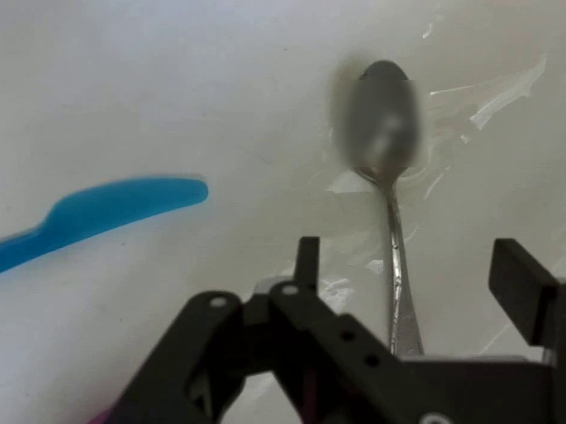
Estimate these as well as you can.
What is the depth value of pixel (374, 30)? 23.1 centimeters
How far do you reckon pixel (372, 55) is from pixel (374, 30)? 1.3 centimeters
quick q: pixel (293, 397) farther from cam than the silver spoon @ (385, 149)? nope
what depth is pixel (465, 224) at 25.2 centimeters
